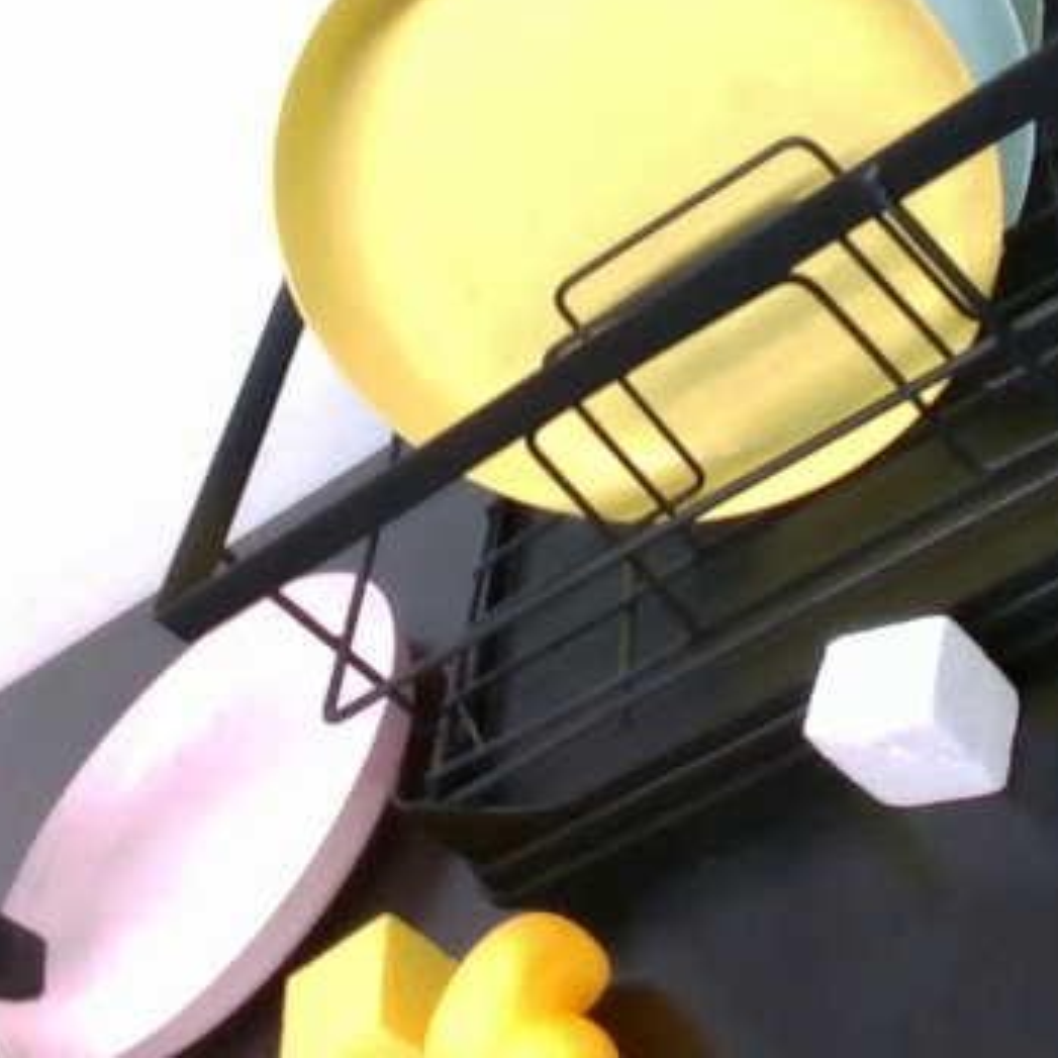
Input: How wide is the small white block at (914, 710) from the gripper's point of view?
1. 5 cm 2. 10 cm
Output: 1
